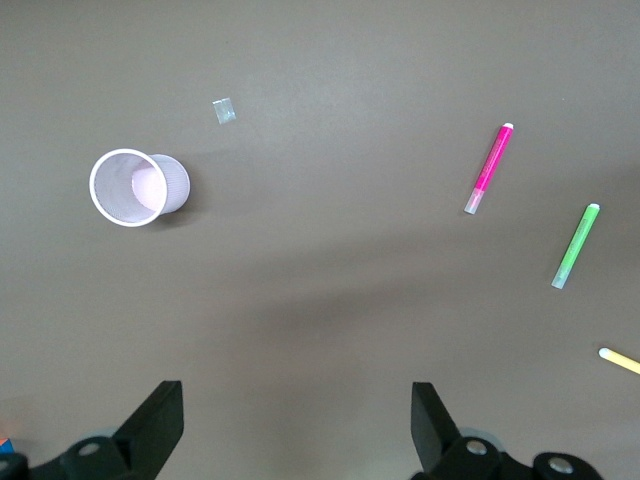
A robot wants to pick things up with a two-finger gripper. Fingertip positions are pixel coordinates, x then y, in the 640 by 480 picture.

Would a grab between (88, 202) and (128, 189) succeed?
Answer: Yes

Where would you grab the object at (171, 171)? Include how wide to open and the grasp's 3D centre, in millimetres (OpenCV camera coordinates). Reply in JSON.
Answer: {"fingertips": [[87, 178], [155, 191]], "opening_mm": 83, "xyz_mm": [-246, -72, 469]}

